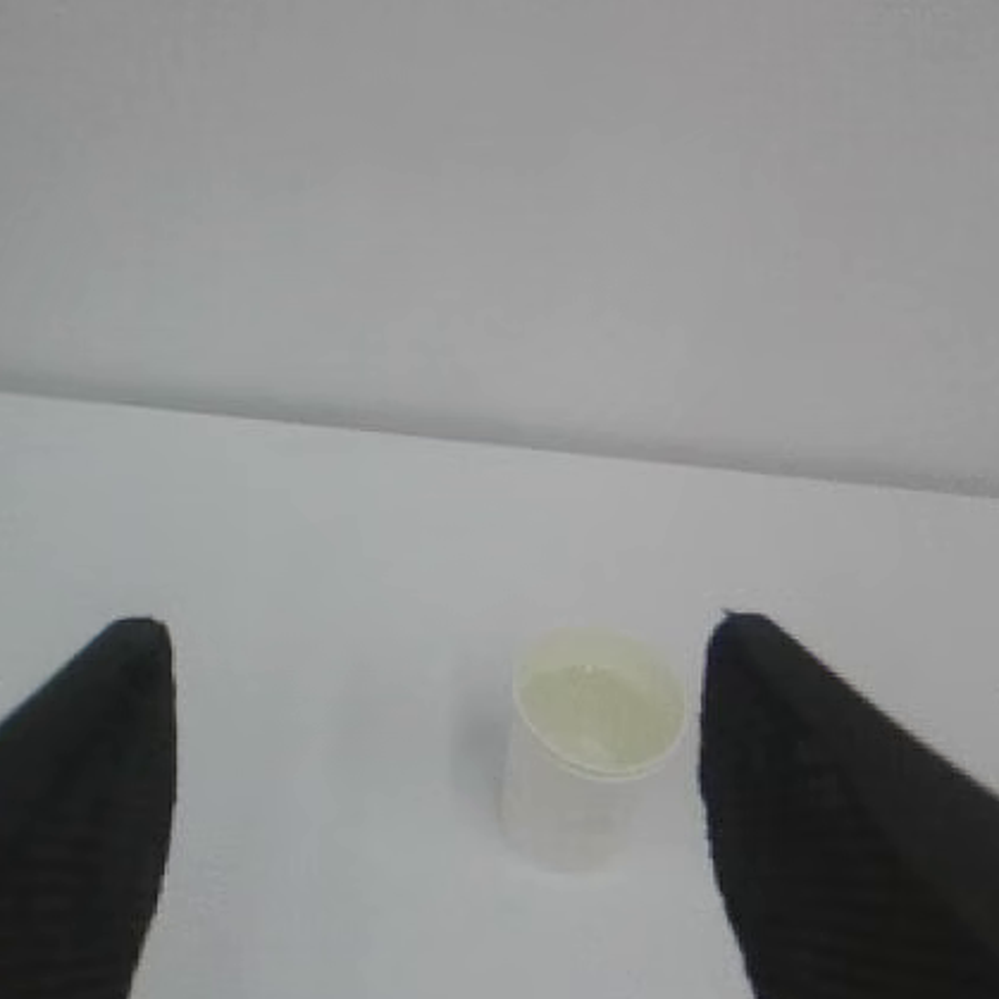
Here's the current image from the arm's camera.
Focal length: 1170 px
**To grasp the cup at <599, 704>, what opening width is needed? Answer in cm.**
About 6.1 cm.

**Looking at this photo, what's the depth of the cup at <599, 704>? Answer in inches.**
Looks like 19.4 in.

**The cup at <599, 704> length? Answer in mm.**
Around 99 mm, longest side.

